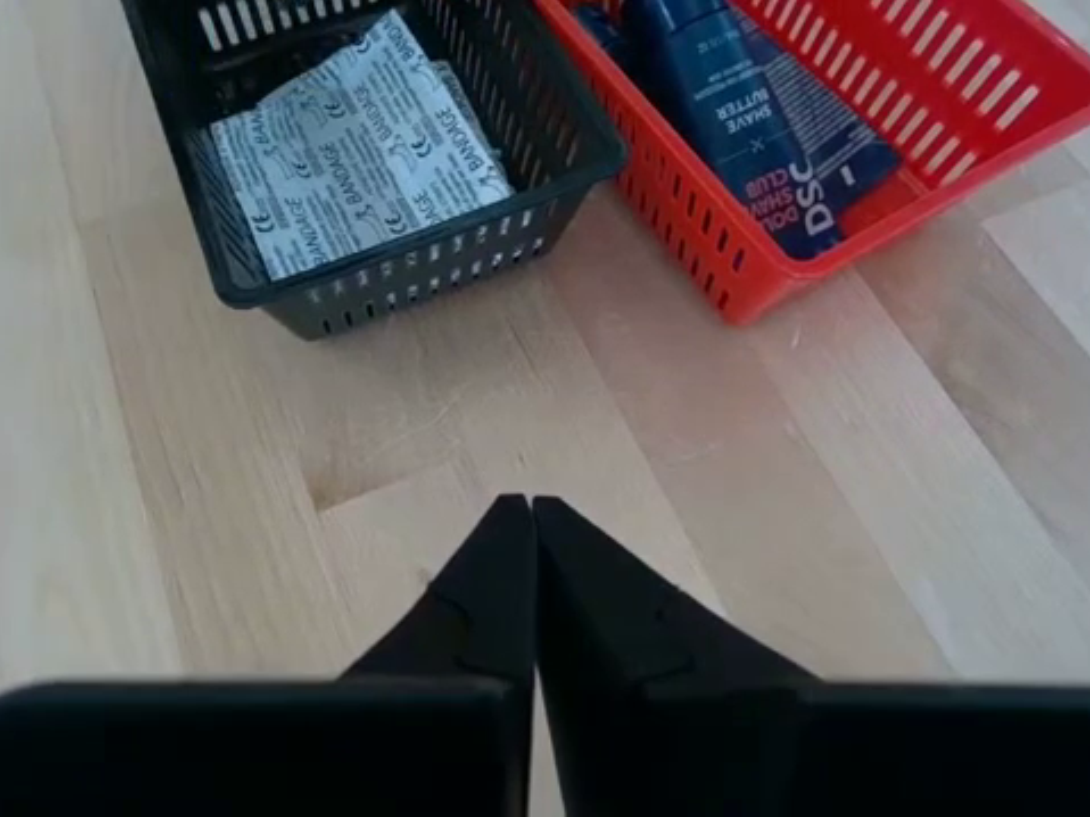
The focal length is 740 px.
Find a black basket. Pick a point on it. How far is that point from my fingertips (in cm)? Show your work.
Where the fingertips would meet: at (537, 529), depth ~ 10.9 cm
Black basket: at (228, 46), depth ~ 27.2 cm
Ahead = object depth - fingertip depth = 27.2 - 10.9 = 16.3 cm
Right of the fingertips ~ -9.8 cm
Down from the fingertips ~ -15.1 cm
Total distance = sqrt(ahead**2 + right**2 + down**2) = sqrt(16.3**2 + (-9.8)**2 + (-15.1)**2) = 24.3 cm
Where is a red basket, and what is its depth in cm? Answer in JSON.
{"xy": [965, 78], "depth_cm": 22.2}
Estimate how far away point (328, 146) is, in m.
0.257
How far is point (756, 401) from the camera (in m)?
0.222
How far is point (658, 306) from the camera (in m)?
0.236
